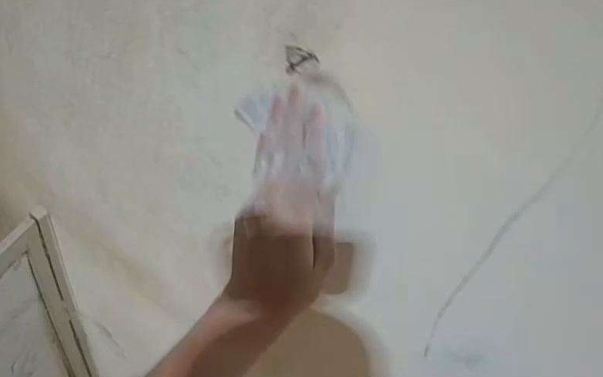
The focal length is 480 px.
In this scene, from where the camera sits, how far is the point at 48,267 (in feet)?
2.615

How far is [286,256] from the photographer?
1.131 feet

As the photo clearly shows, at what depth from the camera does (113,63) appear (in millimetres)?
465

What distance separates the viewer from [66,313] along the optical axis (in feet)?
2.910

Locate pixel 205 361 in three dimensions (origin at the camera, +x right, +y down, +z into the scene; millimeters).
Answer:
(-74, 133, 344)

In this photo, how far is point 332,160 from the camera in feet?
1.137

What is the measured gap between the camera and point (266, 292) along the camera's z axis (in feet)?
1.157

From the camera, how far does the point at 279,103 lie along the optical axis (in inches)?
14.31

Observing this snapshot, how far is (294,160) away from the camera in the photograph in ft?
1.149

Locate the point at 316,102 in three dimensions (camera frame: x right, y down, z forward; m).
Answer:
(0.012, -0.064, 0.345)

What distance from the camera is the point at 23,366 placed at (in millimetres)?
789
